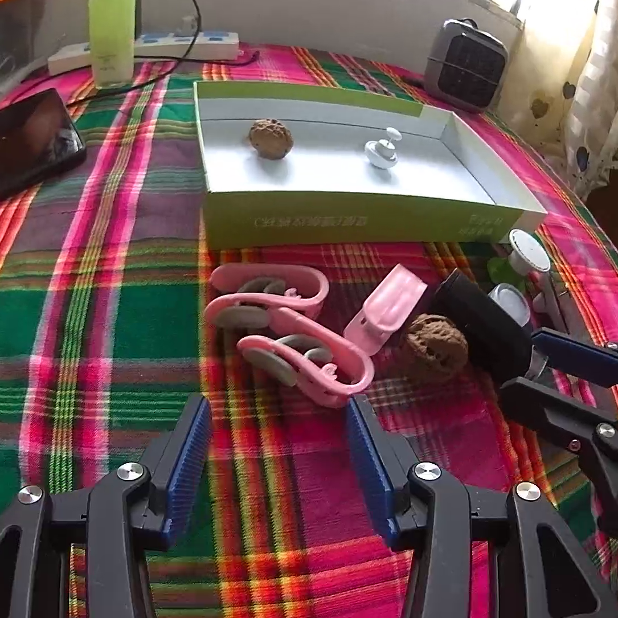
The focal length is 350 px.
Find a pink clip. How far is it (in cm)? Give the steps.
Location: (389, 304)
Edge pixels: (368, 297), (403, 323)
Span in the image = sqrt((403 - 368)^2 + (323 - 297)^2) = 44 px
Physical span ≈ 1.8 cm
Depth = focal length * physical span / span in the image = 350 * 1.8 / 44 = 14.3 cm
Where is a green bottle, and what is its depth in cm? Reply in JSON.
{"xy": [111, 75], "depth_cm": 26.4}
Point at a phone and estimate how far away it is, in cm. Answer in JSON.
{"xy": [35, 142], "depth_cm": 19.3}
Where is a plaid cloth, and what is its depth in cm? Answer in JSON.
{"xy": [28, 337], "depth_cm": 12.8}
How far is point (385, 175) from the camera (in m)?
0.232
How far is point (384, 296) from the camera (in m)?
0.139
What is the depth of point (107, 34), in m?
0.226
